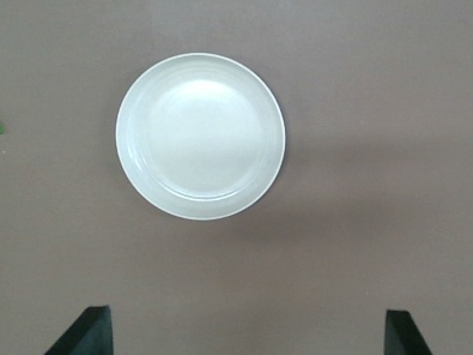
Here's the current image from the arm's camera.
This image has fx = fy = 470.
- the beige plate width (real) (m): 0.20
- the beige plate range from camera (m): 0.56
